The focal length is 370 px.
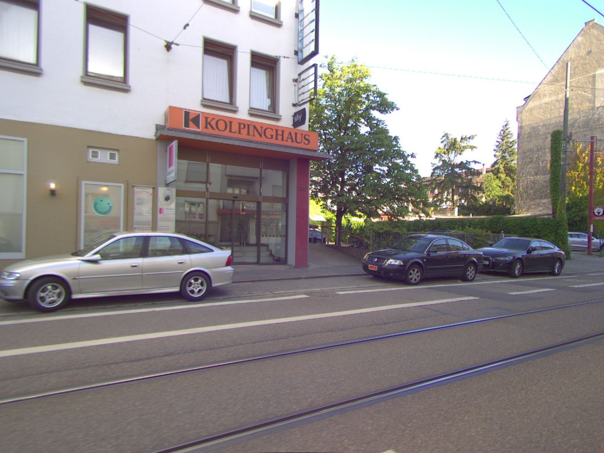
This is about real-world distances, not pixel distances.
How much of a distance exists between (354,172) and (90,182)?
36.1 ft

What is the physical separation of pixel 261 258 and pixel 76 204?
268 inches

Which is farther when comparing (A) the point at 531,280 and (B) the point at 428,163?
(B) the point at 428,163

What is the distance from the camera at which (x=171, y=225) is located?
1126 centimetres

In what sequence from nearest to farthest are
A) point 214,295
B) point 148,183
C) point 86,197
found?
1. point 214,295
2. point 86,197
3. point 148,183

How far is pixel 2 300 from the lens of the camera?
23.9 ft

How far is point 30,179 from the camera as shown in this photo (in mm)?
9579

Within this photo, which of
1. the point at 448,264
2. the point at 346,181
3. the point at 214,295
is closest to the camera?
the point at 214,295

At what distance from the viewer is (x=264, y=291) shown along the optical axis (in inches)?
356

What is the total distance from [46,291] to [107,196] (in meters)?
4.41

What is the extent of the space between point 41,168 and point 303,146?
7.72m

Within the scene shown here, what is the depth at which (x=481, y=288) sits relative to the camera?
34.5 feet

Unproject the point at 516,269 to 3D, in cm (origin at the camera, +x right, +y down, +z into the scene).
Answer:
(820, 159, 1429)

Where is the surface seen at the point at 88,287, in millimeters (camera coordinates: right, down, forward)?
(-4049, 1120, 7019)

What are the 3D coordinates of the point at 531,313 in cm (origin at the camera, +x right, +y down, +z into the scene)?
(442, 160, 719)

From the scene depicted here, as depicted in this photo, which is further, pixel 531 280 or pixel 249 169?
pixel 249 169

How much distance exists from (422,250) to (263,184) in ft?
24.6

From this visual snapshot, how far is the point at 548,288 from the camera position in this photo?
10750mm

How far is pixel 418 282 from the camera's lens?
11.4m

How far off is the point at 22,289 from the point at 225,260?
12.3 ft

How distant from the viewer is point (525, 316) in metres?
6.90

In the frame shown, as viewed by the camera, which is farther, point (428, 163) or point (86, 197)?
point (428, 163)

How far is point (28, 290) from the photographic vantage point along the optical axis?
6490mm
